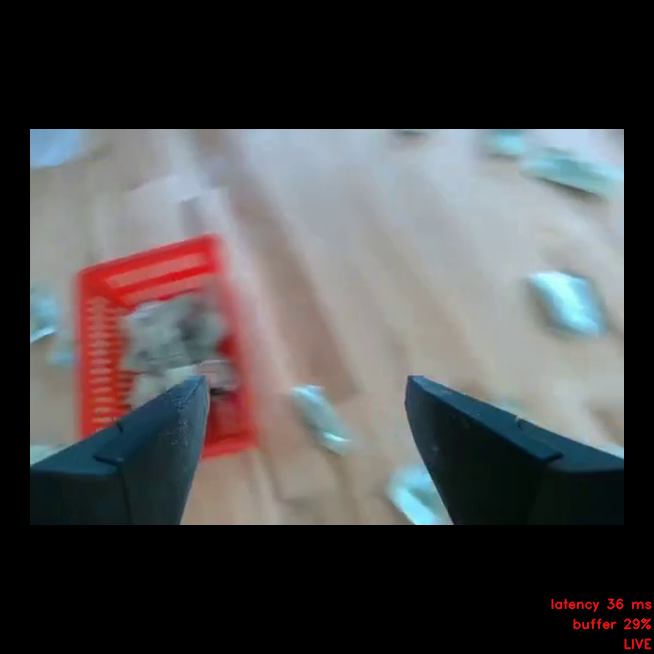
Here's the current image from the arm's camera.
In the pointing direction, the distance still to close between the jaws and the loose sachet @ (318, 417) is 12.4 cm.
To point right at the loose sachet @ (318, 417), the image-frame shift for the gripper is down.
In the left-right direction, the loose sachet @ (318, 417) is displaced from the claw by 1.9 cm right.
